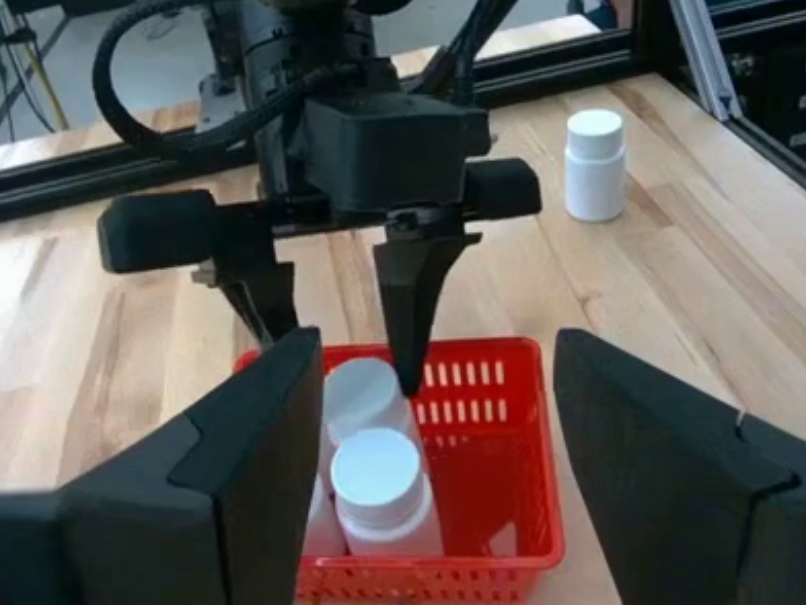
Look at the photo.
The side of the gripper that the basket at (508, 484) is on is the right.
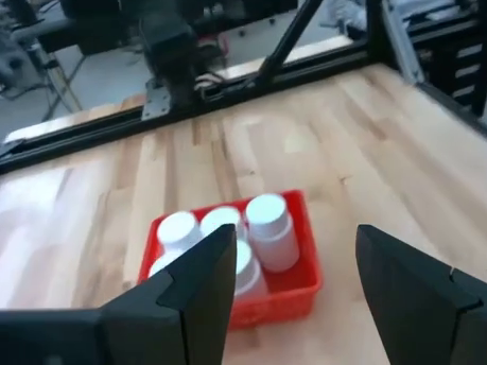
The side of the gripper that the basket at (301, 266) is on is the right.
